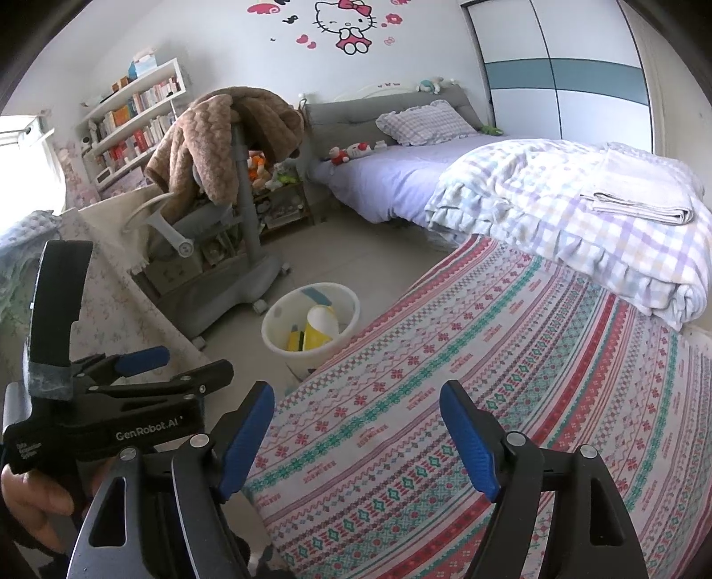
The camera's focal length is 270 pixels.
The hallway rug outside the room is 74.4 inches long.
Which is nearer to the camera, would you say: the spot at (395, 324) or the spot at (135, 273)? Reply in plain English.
The nearer one is the spot at (395, 324).
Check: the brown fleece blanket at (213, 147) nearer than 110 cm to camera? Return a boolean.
True
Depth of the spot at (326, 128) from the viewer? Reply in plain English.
151.3 cm or so.
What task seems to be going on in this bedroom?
Possibly tidying the room or bedding
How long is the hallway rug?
74.4 inches
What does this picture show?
A bedroom seen from a gripper camera, with a patterned cloth in the foreground, a bed with lavender and plaid bedding, a bookshelf, and a Hello Kitty decoration on the wall.
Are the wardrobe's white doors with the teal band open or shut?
Shut
